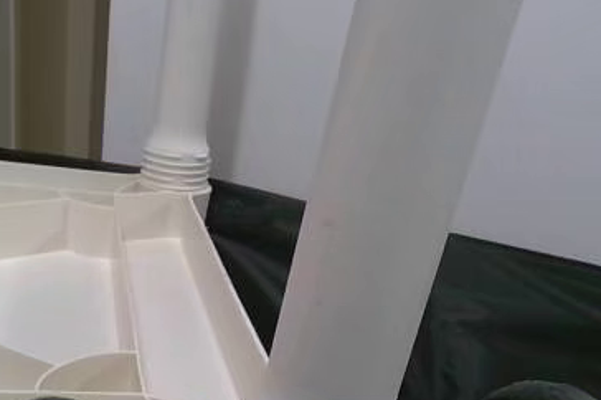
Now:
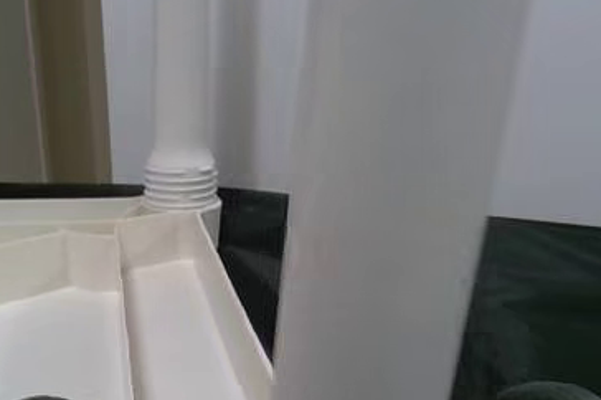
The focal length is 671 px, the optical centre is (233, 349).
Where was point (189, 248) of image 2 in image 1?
[177, 228]
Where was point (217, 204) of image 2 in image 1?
[207, 190]
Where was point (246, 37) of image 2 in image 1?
[245, 37]
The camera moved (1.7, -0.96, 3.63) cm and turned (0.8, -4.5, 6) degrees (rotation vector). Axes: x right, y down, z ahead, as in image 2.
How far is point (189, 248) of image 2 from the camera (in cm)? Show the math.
Same point in image 1: (177, 228)
Lens distortion: small
Without the rotation = (177, 228) rotated by (-0.8, 4.5, -6) degrees = (218, 242)
Shift in x = 218 - 189 = 29 px
Pixels from centre = 218 - 233 = -15 px
Depth = (focal length · move right - pixels from centre · move ahead) / shift = (671 · 1.7 - (-15) · 3.63) / 29 = (1140.7 - (-54.45)) / 29 = 1195.15 / 29 = 41.2 cm
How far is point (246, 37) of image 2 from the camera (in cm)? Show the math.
Same point in image 1: (245, 37)
Lens distortion: small
Without the rotation = (245, 37) rotated by (-0.8, 4.5, -6) degrees = (265, 45)
Shift in x = 265 - 246 = 19 px
Pixels from centre = 265 - 233 = 32 px
Depth = (focal length · move right - pixels from centre · move ahead) / shift = (671 · 1.7 - 32 · 3.63) / 19 = (1140.7 - 116.16) / 19 = 1024.54 / 19 = 53.9 cm
